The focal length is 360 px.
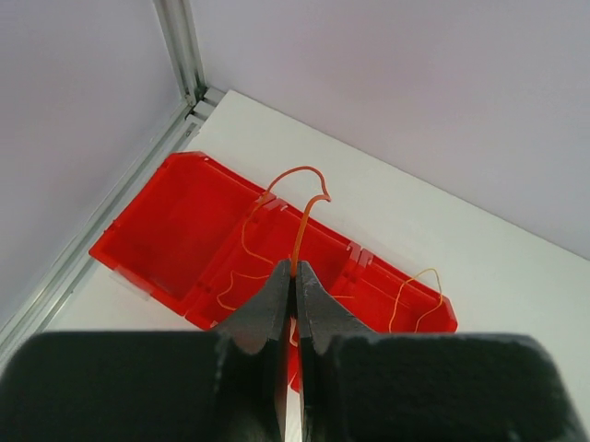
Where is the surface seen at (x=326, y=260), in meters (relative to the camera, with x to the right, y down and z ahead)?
(0.035, 0.040, 0.436)

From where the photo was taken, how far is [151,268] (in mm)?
428

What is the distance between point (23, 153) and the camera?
1.164 feet

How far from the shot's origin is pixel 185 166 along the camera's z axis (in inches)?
16.75

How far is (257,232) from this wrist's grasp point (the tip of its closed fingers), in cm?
24.5

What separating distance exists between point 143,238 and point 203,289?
10.8cm

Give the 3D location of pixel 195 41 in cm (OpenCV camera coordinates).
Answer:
(-13.7, -24.9, 48.2)

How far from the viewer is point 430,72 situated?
36.4 cm

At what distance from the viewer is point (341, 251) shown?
0.42 meters

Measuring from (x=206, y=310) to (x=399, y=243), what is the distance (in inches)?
10.20

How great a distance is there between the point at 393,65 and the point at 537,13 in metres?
0.13

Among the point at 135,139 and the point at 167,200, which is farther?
the point at 135,139

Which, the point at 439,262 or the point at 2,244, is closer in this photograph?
the point at 2,244

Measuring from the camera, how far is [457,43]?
32.7cm

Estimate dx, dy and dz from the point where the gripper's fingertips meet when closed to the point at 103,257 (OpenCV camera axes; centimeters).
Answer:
(-19.2, 1.4, 21.0)

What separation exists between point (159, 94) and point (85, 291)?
0.28 meters

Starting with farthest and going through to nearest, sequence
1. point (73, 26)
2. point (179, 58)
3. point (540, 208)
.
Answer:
point (179, 58), point (540, 208), point (73, 26)

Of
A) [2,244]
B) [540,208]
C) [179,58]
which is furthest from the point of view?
[179,58]

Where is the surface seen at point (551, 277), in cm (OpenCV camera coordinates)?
(33.7, 6.8, 47.5)

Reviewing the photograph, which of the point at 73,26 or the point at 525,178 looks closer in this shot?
the point at 73,26

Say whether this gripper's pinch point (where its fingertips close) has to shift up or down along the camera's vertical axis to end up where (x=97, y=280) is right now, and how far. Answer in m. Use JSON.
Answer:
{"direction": "down", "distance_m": 0.047}

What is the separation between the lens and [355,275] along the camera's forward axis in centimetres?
37.5

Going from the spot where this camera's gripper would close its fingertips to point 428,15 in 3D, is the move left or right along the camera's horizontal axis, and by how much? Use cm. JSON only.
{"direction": "right", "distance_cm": 11.8}

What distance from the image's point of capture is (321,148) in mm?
515

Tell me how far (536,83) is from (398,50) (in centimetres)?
13.0

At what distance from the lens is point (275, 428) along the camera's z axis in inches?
2.79

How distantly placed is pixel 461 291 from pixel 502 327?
65 millimetres
